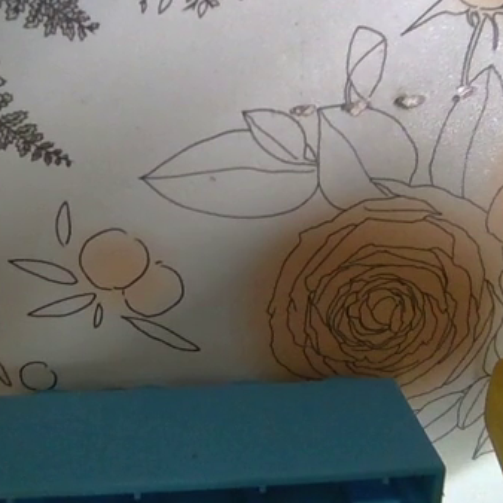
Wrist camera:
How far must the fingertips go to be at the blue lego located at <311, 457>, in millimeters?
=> 22mm
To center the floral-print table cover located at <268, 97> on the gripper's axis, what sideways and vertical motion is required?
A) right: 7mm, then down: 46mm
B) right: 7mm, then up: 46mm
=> B
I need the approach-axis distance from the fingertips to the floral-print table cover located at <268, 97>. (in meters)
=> 0.011m
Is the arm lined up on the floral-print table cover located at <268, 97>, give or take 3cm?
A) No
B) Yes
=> A
